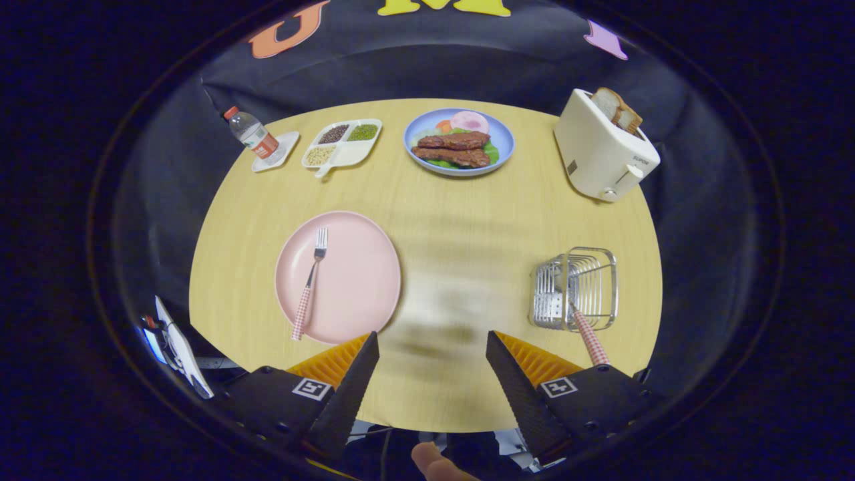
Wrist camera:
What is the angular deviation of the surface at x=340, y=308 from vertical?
88°
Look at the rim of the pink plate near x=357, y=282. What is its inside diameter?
0.193 m
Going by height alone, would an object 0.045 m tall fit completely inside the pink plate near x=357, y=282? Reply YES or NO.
NO
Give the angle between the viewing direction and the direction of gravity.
19°
